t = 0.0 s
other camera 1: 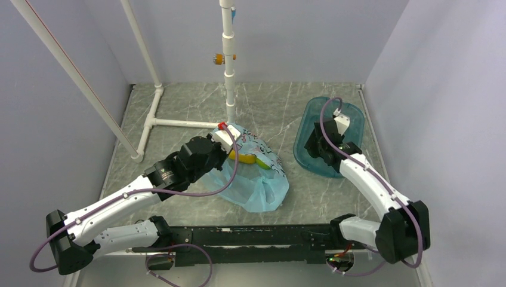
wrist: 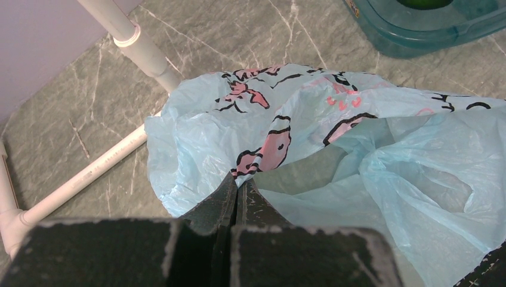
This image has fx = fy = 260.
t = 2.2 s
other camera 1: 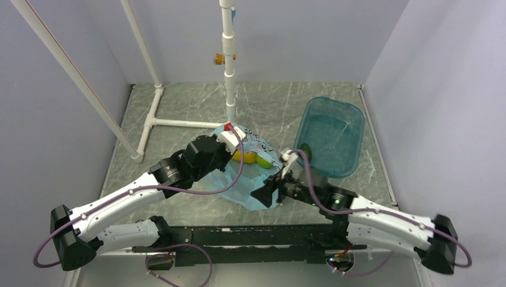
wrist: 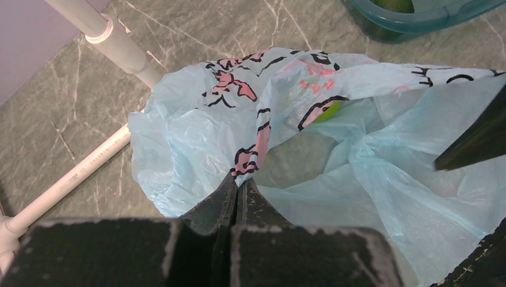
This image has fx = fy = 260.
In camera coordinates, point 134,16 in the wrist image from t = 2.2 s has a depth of 19 inches.
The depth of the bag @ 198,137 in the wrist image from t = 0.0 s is 7 inches.
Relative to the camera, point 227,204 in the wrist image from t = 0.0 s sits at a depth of 4 inches.
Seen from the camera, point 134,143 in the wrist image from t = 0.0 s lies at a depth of 17 inches.
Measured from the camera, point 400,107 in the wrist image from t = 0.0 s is 7 inches away.
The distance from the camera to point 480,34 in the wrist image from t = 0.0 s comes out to 12 inches.
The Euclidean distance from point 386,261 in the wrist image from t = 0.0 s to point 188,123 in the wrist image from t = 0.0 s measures 7 inches.
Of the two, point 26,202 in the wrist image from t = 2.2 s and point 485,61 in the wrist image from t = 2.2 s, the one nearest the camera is point 485,61 in the wrist image from t = 2.2 s.
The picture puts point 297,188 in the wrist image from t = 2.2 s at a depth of 13 inches.
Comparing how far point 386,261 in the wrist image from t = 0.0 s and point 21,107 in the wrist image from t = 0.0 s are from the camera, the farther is point 21,107 in the wrist image from t = 0.0 s.
